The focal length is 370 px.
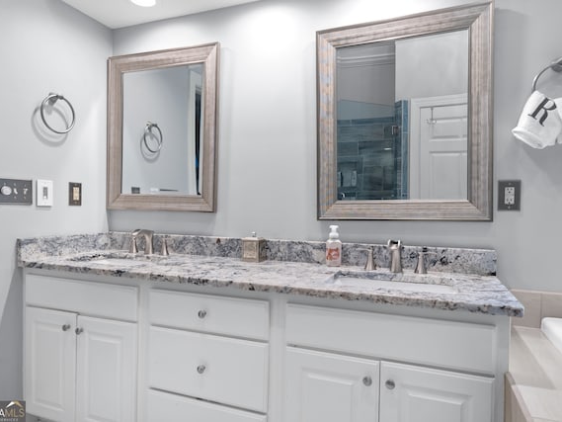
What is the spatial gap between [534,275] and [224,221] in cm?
143

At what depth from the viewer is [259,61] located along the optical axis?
1.92 meters

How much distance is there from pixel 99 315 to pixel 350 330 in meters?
1.08

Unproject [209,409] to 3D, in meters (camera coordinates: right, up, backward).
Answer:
(-0.27, -0.74, -1.38)

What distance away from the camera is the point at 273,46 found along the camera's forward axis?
1.89 m

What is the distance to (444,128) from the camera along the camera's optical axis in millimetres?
1592

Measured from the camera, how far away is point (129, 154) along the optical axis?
2.19 metres

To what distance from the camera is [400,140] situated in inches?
64.8

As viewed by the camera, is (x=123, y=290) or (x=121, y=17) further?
(x=121, y=17)

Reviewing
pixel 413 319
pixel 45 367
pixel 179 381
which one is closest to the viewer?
pixel 413 319

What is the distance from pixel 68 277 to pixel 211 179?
0.81 meters

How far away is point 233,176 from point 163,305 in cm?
78

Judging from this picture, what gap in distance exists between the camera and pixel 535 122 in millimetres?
1405

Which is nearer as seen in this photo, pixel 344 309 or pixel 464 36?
pixel 344 309

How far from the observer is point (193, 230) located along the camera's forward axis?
6.74ft

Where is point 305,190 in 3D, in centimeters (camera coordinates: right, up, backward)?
(12, 10, -183)

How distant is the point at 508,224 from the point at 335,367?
0.93m

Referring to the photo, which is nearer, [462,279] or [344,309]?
[344,309]

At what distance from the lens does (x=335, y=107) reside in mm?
1757

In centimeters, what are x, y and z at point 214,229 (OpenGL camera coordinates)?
(-36, -10, -201)

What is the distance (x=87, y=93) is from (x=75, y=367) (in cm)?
146

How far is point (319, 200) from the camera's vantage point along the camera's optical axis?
1.78 m

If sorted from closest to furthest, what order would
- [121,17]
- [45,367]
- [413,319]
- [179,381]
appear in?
1. [413,319]
2. [179,381]
3. [45,367]
4. [121,17]
